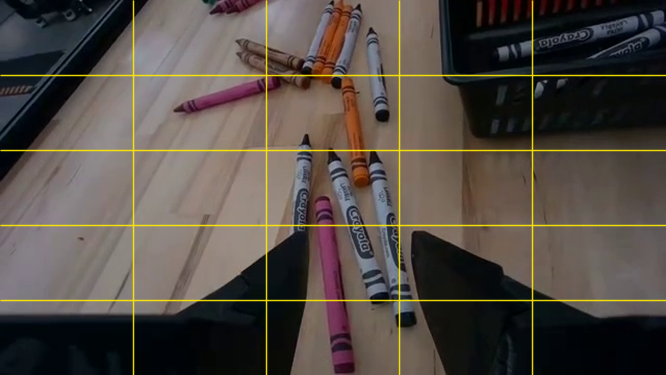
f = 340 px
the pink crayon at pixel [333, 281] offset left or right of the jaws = 0.01 metres left
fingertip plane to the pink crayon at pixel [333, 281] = 0.03 metres
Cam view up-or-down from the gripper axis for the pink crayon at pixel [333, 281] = Down
